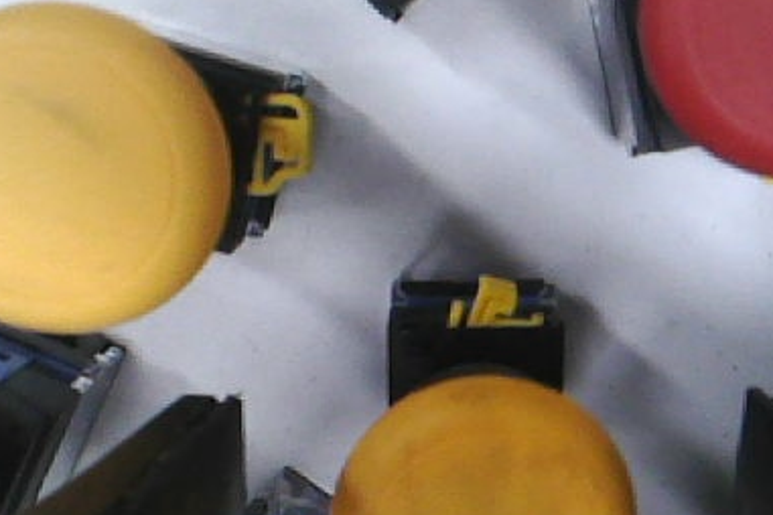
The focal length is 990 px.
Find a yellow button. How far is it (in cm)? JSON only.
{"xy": [63, 169], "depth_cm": 11.4}
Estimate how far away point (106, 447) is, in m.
0.196
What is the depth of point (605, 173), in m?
0.192
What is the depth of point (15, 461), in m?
0.155
